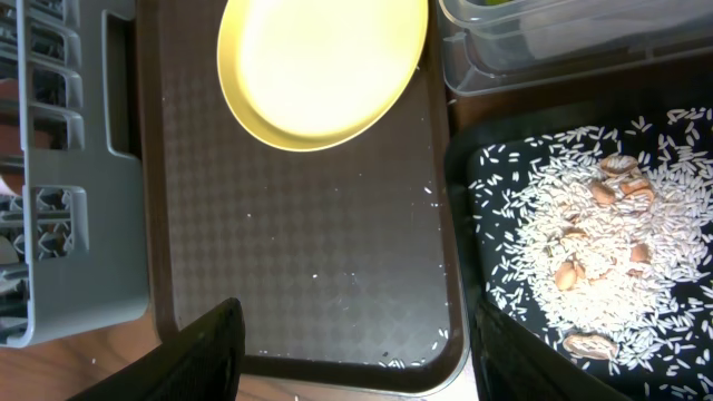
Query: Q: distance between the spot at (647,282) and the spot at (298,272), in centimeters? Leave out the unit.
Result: 23.9
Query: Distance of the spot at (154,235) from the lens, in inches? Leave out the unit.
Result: 14.5
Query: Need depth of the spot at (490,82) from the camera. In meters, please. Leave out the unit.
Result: 0.245
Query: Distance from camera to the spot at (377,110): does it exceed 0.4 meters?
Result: no
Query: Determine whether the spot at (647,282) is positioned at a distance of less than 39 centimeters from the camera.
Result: yes
